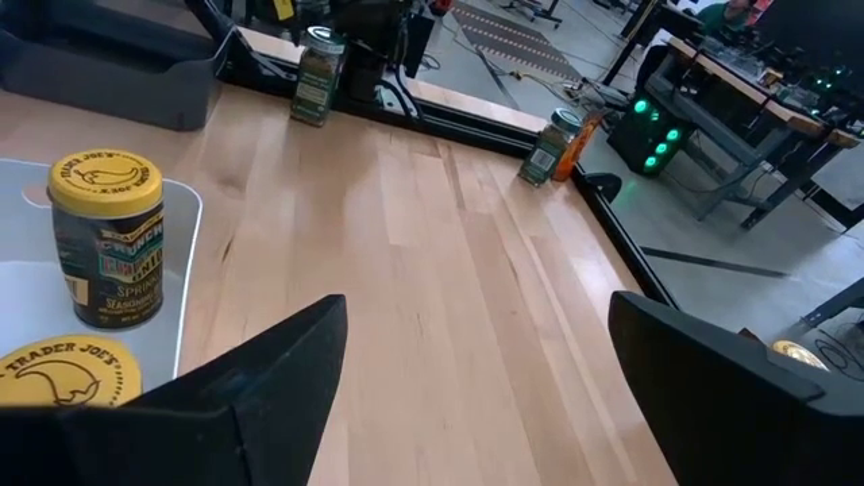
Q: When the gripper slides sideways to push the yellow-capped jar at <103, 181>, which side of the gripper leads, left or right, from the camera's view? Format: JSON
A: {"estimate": "left"}
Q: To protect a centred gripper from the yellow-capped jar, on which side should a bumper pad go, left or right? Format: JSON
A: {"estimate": "left"}
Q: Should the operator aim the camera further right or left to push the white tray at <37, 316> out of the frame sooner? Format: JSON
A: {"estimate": "right"}
